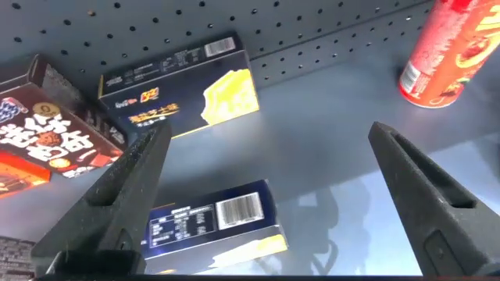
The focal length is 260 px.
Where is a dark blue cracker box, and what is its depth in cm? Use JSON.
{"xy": [188, 86], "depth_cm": 28.1}
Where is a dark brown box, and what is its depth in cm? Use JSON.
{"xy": [58, 133], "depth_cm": 27.0}
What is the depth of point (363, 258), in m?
0.238
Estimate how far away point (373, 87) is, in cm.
33.6
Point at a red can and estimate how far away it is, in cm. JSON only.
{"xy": [458, 40], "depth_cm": 23.6}
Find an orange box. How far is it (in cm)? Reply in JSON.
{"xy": [23, 175], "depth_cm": 31.9}
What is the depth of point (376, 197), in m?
0.264
